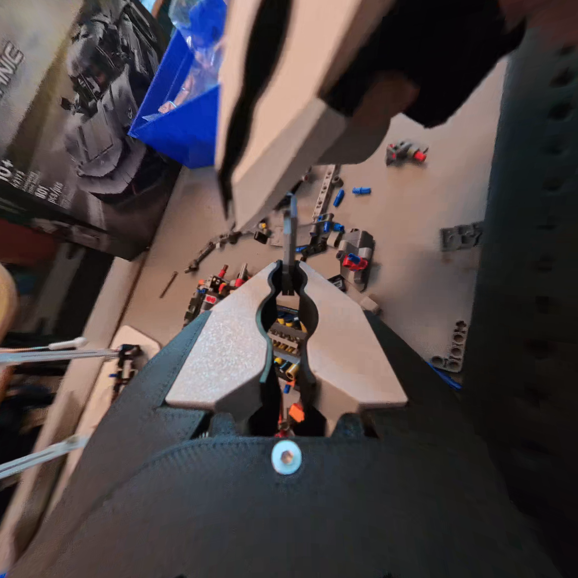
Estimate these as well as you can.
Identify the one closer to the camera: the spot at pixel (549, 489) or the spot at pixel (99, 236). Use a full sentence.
Of the spot at pixel (99, 236) and the spot at pixel (549, 489), the one nearer the lens is the spot at pixel (549, 489).
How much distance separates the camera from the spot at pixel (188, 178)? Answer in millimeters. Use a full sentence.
The z-distance from the camera to the spot at pixel (188, 178) is 453 mm.
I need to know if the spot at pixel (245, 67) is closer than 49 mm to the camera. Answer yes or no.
No
